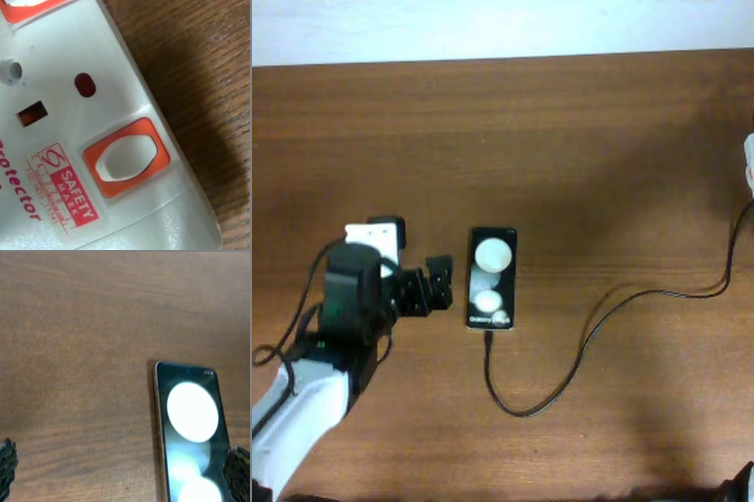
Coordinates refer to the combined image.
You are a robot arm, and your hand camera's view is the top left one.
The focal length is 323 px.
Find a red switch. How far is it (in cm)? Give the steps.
Pixel: (124, 157)
Opposite edges: (93, 176), (161, 139)
Size in the image = sqrt((161 - 93)^2 + (176 - 139)^2) = 77 px
Real size: about 2.2 cm
Distance = focal length * real size / size in the image = 323 * 2.2 / 77 = 9.2 cm
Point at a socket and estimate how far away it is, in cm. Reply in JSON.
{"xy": [59, 107], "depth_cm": 8.8}
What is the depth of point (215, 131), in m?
0.110
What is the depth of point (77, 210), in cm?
9.1
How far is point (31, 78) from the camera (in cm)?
8.8
